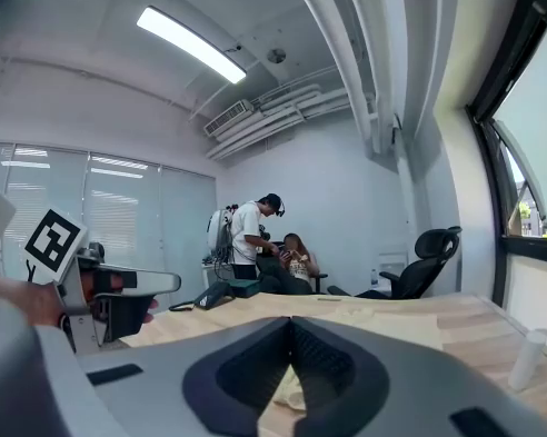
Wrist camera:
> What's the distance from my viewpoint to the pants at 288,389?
0.23 m
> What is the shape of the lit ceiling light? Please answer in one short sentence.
The lit ceiling light is a long, narrow rectangle.
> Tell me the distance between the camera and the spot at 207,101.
2.10 m
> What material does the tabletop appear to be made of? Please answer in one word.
Wood
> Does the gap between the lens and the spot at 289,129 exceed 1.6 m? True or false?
true
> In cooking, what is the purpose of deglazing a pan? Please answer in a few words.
To loosen browned bits for a sauce
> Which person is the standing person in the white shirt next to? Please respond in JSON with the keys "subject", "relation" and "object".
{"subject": "standing person in white shirt", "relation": "next to", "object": "seated person with long hair"}
